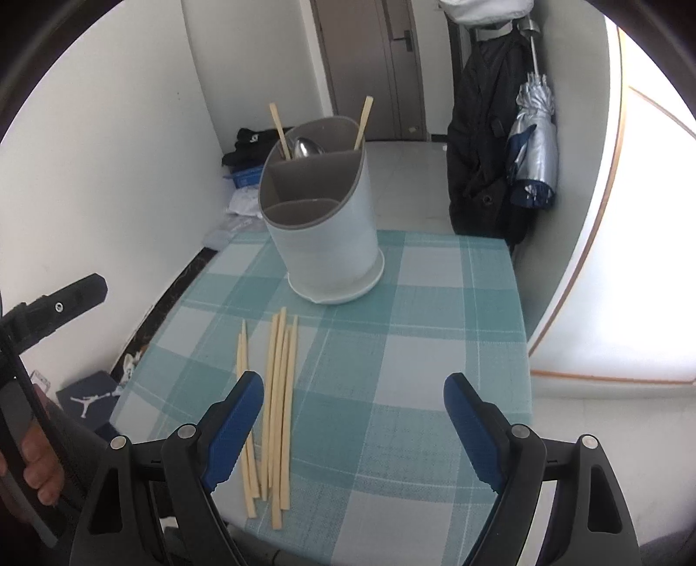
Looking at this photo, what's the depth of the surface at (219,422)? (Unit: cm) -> 7.3 centimetres
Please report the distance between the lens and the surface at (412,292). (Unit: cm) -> 28.6 centimetres
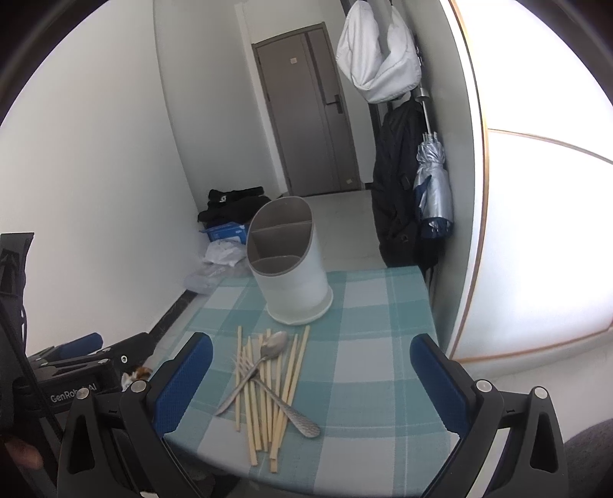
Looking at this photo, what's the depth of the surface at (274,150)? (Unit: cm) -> 241.1 centimetres
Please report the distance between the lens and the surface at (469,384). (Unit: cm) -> 6.1 centimetres
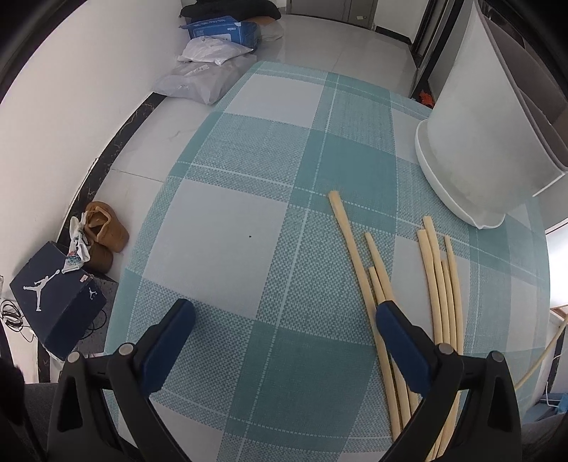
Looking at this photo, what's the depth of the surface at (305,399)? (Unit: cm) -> 9.6 centimetres
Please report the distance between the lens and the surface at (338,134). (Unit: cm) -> 15.2 centimetres
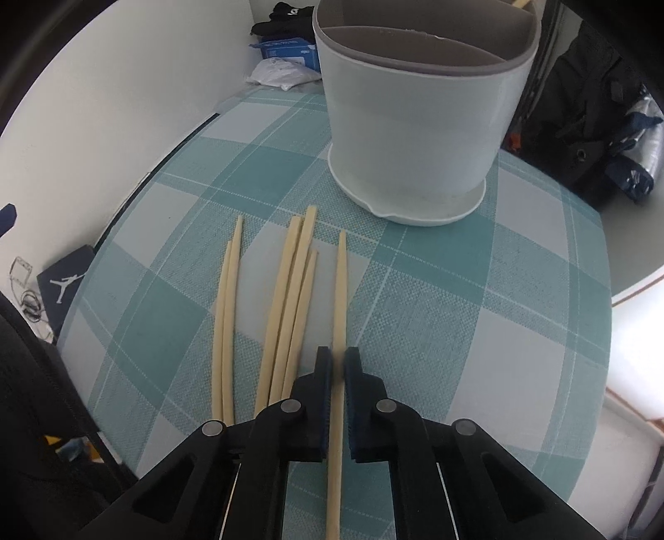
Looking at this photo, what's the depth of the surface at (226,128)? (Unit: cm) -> 21.1 centimetres
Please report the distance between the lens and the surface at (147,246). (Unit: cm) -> 15.9 centimetres
